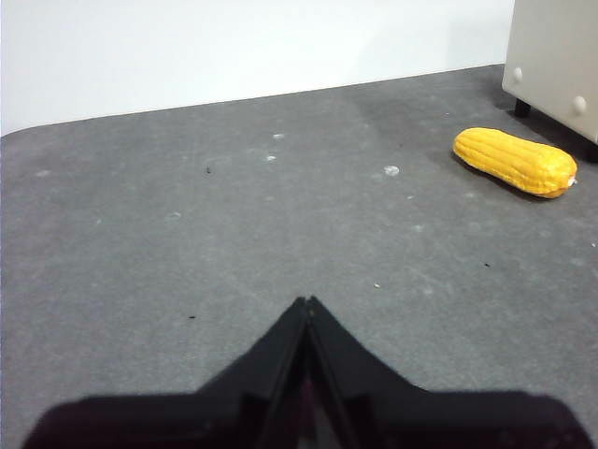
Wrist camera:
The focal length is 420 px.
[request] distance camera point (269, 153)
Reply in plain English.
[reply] The distance from the camera to point (269, 153) comes out to 526 millimeters.
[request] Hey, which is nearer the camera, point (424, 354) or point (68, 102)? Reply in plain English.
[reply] In the comparison between point (424, 354) and point (68, 102), the closer to the camera is point (424, 354).
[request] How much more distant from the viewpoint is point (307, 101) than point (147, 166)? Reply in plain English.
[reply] Point (307, 101) is more remote from the camera than point (147, 166) by 159 millimeters.
